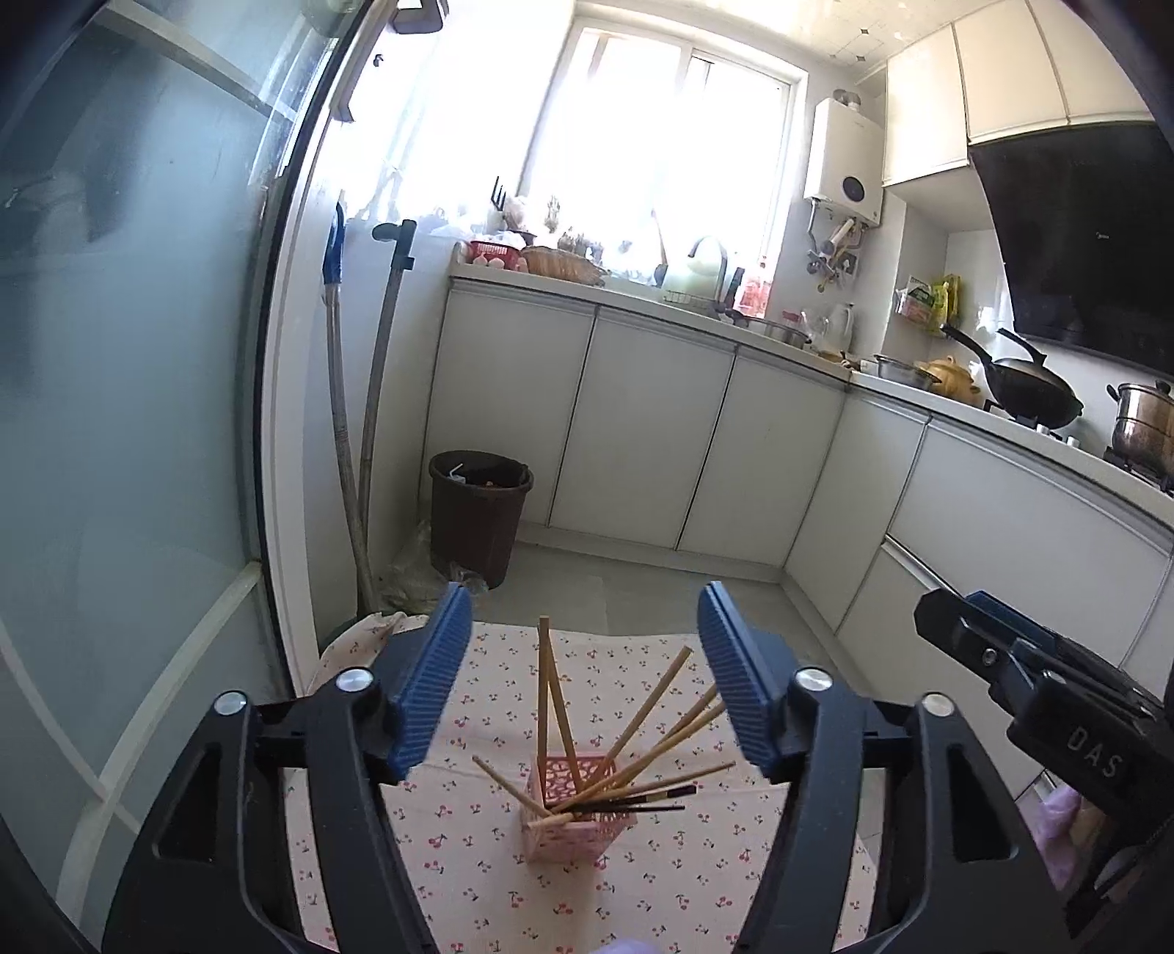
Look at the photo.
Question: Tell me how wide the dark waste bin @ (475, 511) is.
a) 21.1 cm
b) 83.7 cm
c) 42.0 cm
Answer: a

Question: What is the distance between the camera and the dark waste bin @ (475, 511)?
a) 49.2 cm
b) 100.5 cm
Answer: b

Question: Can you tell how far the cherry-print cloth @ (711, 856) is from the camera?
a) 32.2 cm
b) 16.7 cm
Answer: a

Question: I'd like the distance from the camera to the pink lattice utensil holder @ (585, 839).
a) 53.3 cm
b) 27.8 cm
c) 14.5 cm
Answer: b

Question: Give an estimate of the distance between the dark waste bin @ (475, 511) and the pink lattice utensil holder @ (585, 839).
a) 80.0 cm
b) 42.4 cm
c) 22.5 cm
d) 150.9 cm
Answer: a

